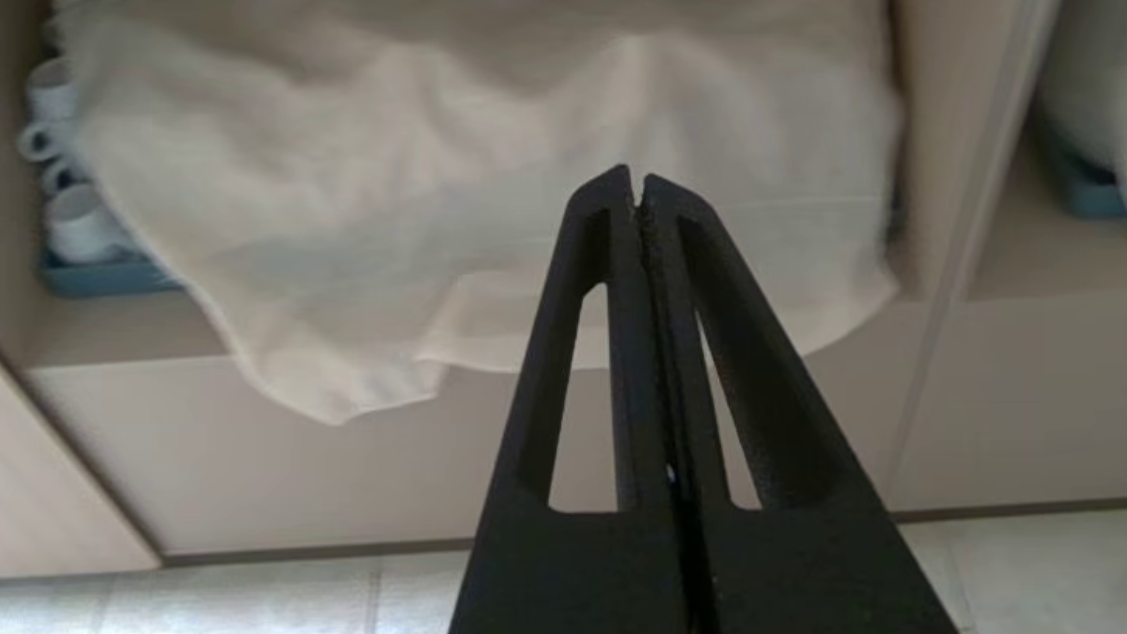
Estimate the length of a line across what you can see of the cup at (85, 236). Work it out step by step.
Real size ≈ 7.5 cm
Edge pixels: (54, 195), (104, 261)
Apparent size = √((104 − 54)² + (261 − 195)²) = 83 px
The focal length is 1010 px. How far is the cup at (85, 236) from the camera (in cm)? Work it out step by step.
Depth = focal length × real size ÷ apparent size = 1010 × 7.5 ÷ 83 = 91.3 cm
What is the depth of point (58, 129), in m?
0.91
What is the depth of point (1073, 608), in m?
1.06
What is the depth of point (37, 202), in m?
0.94
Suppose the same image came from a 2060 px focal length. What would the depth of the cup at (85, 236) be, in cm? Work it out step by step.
Depth = focal length × real size ÷ apparent size = 2060 × 7.5 ÷ 83 = 186.1 cm
